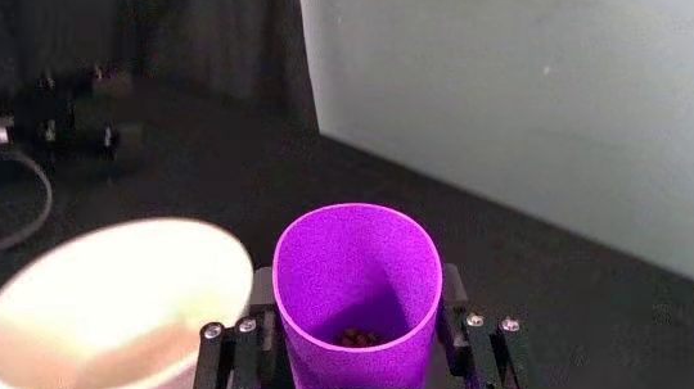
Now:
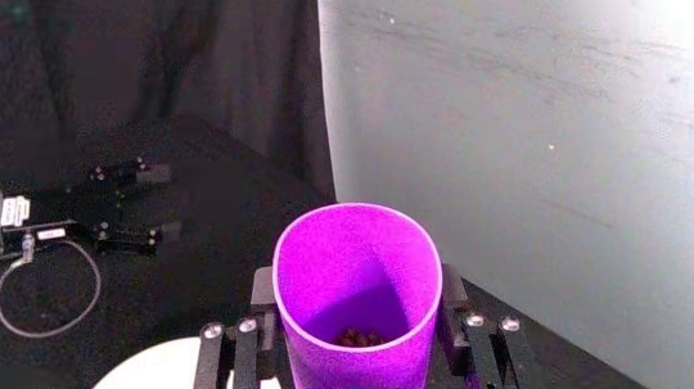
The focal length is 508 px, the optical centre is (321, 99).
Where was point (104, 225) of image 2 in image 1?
[51, 123]
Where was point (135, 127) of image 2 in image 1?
hidden
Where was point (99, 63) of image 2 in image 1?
[64, 11]
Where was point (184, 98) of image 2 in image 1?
[157, 53]
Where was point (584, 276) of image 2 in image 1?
[587, 208]
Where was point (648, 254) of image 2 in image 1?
[655, 173]
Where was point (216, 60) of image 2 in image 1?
[191, 13]
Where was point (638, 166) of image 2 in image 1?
[640, 76]
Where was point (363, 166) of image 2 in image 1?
[349, 123]
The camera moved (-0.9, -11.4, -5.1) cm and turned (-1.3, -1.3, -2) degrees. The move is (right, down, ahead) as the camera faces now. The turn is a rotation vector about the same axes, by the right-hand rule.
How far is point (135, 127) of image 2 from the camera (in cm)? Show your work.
In image 1: hidden, so can't triangulate
Depth by eye ~ 92.1 cm
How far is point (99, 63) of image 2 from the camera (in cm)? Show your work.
In image 1: (64, 11)
Lens distortion: small
Without the rotation = (64, 11) rotated by (1.3, 1.3, 2) degrees = (81, -9)
Parallax in y = -9 - 63 = -72 px
Pixels from centre = -9 - 99 = -108 px
Depth = (focal length * move down - pixels from centre * move ahead) / parallax = (508 * (-11.4) - (-108) * (-5.1)) / (-72) = (-5791.2 - 550.8) / (-72) = -6342 / (-72) = 88.1 cm
